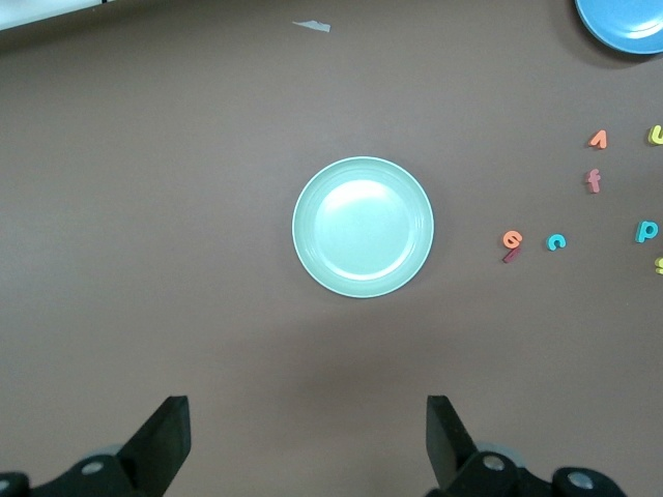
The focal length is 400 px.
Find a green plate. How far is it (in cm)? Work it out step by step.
Pixel: (363, 220)
Opposite edges: (313, 177), (412, 277)
Apparent size = √((412 - 313)² + (277 - 177)²) = 141 px
True size ≈ 19.9 cm
Depth = focal length × true size / apparent size = 400 × 19.9 / 141 = 56.5 cm
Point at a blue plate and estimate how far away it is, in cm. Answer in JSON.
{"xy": [627, 25], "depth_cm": 55.7}
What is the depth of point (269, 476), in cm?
61.8
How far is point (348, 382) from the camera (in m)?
0.605
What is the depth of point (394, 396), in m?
0.605
